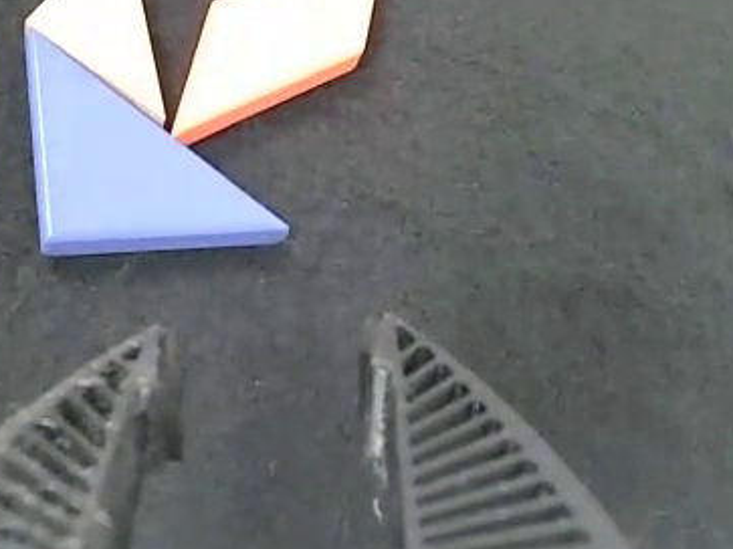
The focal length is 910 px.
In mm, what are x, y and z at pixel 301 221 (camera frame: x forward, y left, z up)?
(187, 13, 11)

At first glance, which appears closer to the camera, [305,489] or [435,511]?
[435,511]

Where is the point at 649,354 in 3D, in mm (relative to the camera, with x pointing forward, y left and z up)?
(203, -60, -17)

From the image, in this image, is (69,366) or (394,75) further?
(394,75)

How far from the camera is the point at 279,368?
0.573 feet

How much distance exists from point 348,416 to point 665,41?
0.438 feet

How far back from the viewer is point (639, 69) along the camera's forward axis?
0.763 ft

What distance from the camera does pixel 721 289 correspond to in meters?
0.215

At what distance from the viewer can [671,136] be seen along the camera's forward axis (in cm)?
22.8

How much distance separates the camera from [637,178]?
0.719ft

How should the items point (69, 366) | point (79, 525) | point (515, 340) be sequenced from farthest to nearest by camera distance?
point (515, 340), point (69, 366), point (79, 525)

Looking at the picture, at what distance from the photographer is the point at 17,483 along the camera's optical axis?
0.094 metres

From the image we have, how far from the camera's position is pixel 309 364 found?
0.177 metres

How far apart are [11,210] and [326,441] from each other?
2.93 inches

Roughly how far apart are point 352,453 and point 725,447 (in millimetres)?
82

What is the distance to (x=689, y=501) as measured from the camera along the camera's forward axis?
193 mm

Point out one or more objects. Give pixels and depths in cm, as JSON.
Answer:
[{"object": "blue triangle", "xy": [118, 164], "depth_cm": 17.5}]
